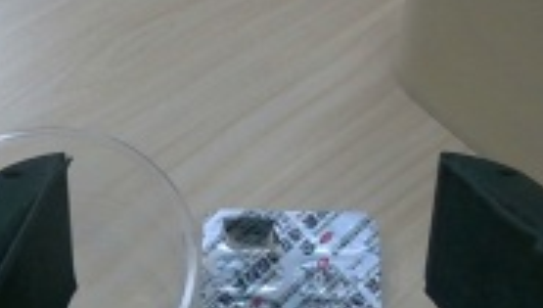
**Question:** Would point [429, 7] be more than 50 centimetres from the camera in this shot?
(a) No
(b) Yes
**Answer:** a

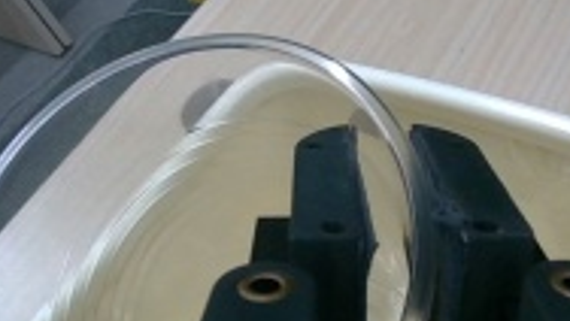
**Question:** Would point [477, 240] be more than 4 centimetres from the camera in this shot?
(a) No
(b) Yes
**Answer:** b

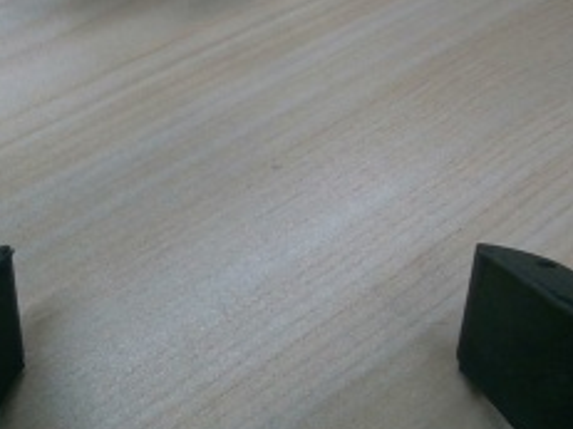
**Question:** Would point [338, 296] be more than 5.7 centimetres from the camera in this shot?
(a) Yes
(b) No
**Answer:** a

